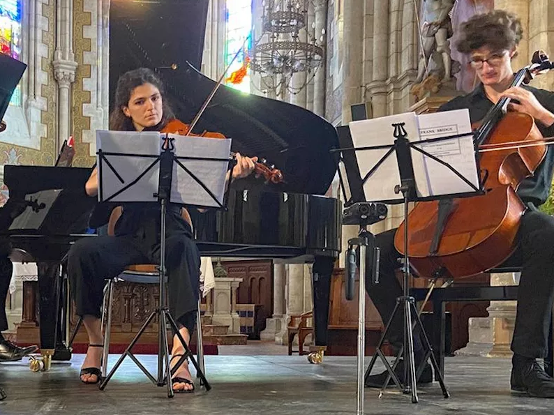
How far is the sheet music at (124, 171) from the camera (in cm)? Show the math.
Endpoints: (128, 131), (128, 202)
Actual size ≈ 29.3 cm
Size in the image = 202 - 131 = 71 px
Focal length ≈ 960 px
Distance from the camera = focal length · actual size / size in the image = 960 · 29.3 / 71 = 396.2 cm
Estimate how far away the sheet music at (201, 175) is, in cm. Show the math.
Endpoints: (202, 136), (202, 208)
Actual size ≈ 29.9 cm
Size in the image = 208 - 136 = 72 px
Distance from the camera = focal length · actual size / size in the image = 960 · 29.9 / 72 = 398.7 cm
